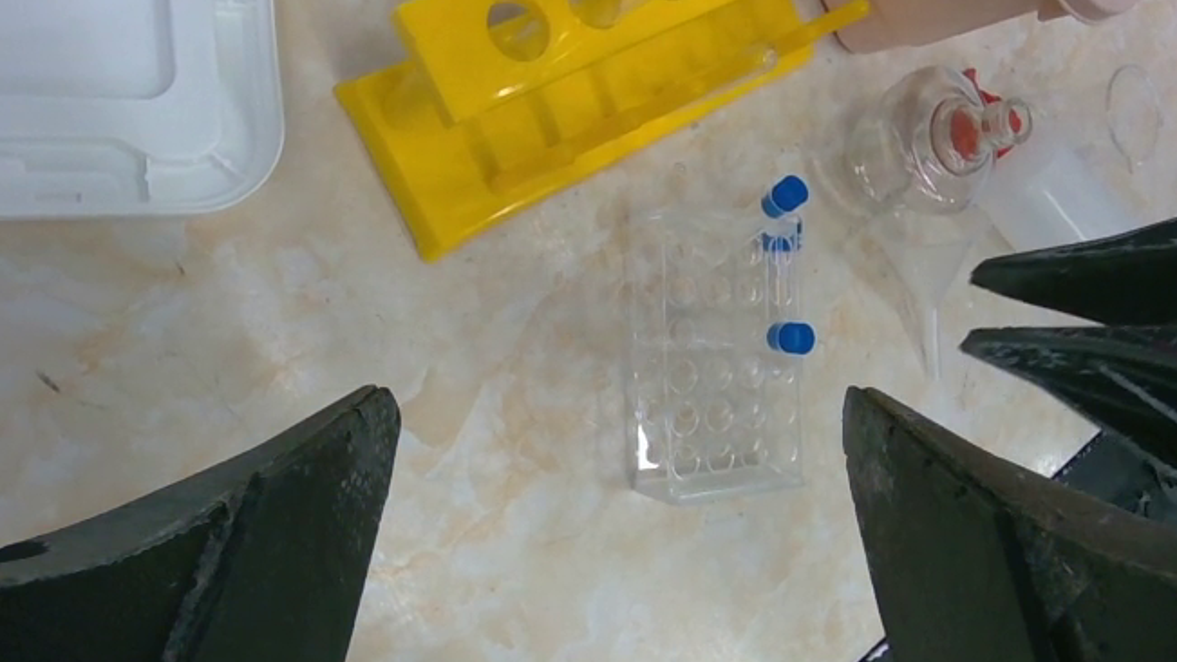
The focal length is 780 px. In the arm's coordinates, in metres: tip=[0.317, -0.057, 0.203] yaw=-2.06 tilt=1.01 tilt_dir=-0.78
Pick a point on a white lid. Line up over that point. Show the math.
White lid: pixel (105, 113)
Going straight down, the gripper lands at: (422, 385)
Gap right in the picture ≈ -0.114 m
Gap up in the picture ≈ 0.093 m
Picture right, in the arm's axes = (cos(yaw), sin(yaw)) = (cos(-2.06), sin(-2.06)) = (-0.470, -0.883)
Picture up, in the arm's axes = (-sin(yaw), cos(yaw)) = (0.883, -0.470)
Move = gap right * picture right + gap up * picture up = -0.114 * (-0.470, -0.883) + 0.093 * (0.883, -0.470) = (0.136, 0.057) m
Goal = tip + move = (0.317, -0.057) + (0.136, 0.057) = (0.453, 0.000) m
Length of the move = sqrt(0.136^2 + 0.057^2) = 0.147 m
Lined up already (within 0.02 m)? 0.147 >= 0.02, so no
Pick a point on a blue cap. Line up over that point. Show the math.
Blue cap: pixel (792, 335)
Going straight down, the gripper lands at: (422, 385)
Gap right in the picture ≈ 0.124 m
Gap up in the picture ≈ 0.020 m
Picture right, in the arm's axes = (cos(yaw), sin(yaw)) = (cos(-2.06), sin(-2.06)) = (-0.470, -0.883)
Picture up, in the arm's axes = (-sin(yaw), cos(yaw)) = (0.883, -0.470)
Move = gap right * picture right + gap up * picture up = 0.124 * (-0.470, -0.883) + 0.020 * (0.883, -0.470) = (-0.041, -0.119) m
Goal = tip + move = (0.317, -0.057) + (-0.041, -0.119) = (0.276, -0.176) m
Length of the move = sqrt((-0.041)^2 + (-0.119)^2) = 0.126 m
Lined up already (within 0.02 m)? 0.126 >= 0.02, so no
